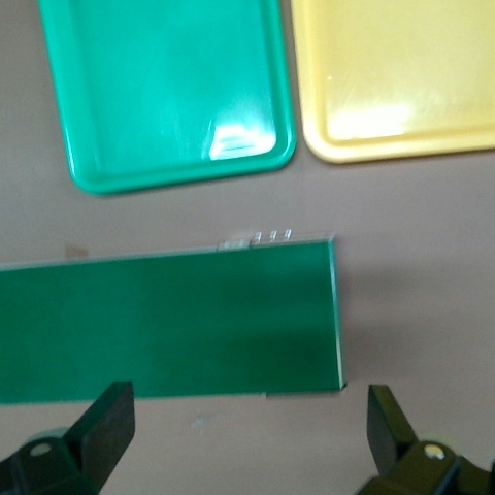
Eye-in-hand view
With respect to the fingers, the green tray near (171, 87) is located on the left.
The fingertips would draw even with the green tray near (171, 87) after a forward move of 304 mm.
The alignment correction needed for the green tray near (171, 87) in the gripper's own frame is 108 mm left and 206 mm up.
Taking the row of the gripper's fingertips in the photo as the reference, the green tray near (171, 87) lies above it.
